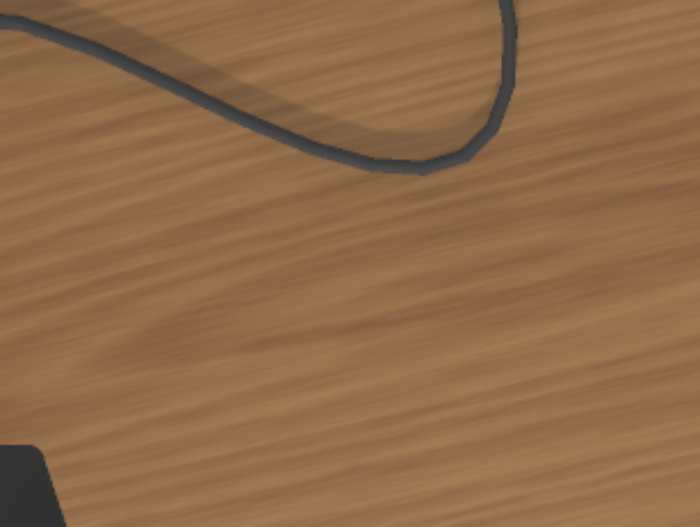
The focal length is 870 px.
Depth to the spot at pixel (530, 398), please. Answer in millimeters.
306mm

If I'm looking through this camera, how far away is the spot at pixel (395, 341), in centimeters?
31.2cm

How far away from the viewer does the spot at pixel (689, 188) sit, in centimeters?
29.0cm

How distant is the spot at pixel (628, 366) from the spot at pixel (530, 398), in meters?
0.037m

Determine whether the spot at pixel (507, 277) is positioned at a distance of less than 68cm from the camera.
yep

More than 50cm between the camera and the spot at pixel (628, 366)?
nope

